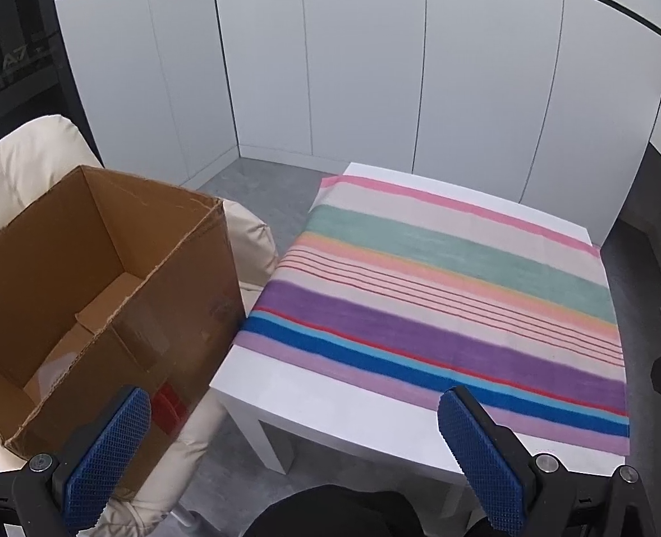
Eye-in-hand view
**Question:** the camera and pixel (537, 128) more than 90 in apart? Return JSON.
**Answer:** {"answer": false}

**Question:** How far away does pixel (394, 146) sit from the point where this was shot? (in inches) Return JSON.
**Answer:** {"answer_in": 52.8}

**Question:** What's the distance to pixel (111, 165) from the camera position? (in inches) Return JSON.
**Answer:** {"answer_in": 40.0}

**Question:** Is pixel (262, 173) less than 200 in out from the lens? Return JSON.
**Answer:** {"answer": true}

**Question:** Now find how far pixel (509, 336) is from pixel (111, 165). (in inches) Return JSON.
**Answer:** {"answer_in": 49.9}

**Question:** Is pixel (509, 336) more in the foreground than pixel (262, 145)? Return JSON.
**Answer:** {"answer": true}

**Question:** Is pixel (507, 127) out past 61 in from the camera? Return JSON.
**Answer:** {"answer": false}

